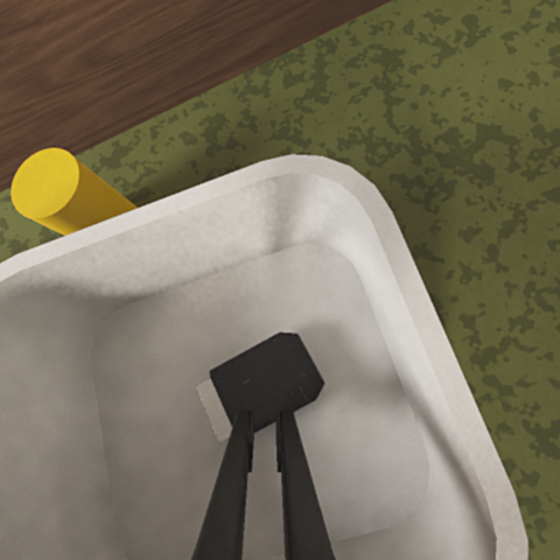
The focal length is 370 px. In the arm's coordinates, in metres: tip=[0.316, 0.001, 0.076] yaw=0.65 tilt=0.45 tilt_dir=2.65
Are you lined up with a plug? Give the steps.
Plug: at (261, 383)
Going straight down, the gripper lands at: (270, 417)
Error right in the image ≈ -0.003 m
Error up in the image ≈ 0.012 m
Image right, in the arm's axes = (cos(yaw), sin(yaw)) = (cos(0.65), sin(0.65)) = (0.796, 0.605)
Image up, in the arm's axes = (-sin(yaw), cos(yaw)) = (-0.605, 0.796)
Move = error right × image right + error up × image up = -0.003 × (0.796, 0.605) + 0.012 × (-0.605, 0.796) = (-0.010, 0.008) m
New position = tip + move = (0.316, 0.001) + (-0.010, 0.008) = (0.306, 0.009) m
Length of the move = √((-0.010)² + 0.008²) = 0.013 m
Lined up (within 0.02 m)? 0.013 < 0.02, so yes
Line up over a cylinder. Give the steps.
Cylinder: at (64, 193)
Going straight down, the gripper lands at: (270, 417)
Error right in the image ≈ -0.074 m
Error up in the image ≈ 0.083 m
Image right, in the arm's axes = (cos(yaw), sin(yaw)) = (cos(0.65), sin(0.65)) = (0.796, 0.605)
Image up, in the arm's axes = (-sin(yaw), cos(yaw)) = (-0.605, 0.796)
Move = error right × image right + error up × image up = -0.074 × (0.796, 0.605) + 0.083 × (-0.605, 0.796) = (-0.109, 0.021) m
New position = tip + move = (0.316, 0.001) + (-0.109, 0.021) = (0.207, 0.022) m
Length of the move = √((-0.109)² + 0.021²) = 0.111 m
Lined up before moving (within 0.02 m)? 0.111 ≥ 0.02, so no
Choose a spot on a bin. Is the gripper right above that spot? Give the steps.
Bin: at (149, 323)
Going straight down, the gripper lands at: (270, 417)
Error right in the image ≈ -0.060 m
Error up in the image ≈ 0.038 m
Image right, in the arm's axes = (cos(yaw), sin(yaw)) = (cos(0.65), sin(0.65)) = (0.796, 0.605)
Image up, in the arm's axes = (-sin(yaw), cos(yaw)) = (-0.605, 0.796)
Move = error right × image right + error up × image up = -0.060 × (0.796, 0.605) + 0.038 × (-0.605, 0.796) = (-0.071, -0.006) m
New position = tip + move = (0.316, 0.001) + (-0.071, -0.006) = (0.245, -0.005) m
Length of the move = √((-0.071)² + (-0.006)²) = 0.071 m
Lined up (within 0.02 m)? 0.071 ≥ 0.02, so no
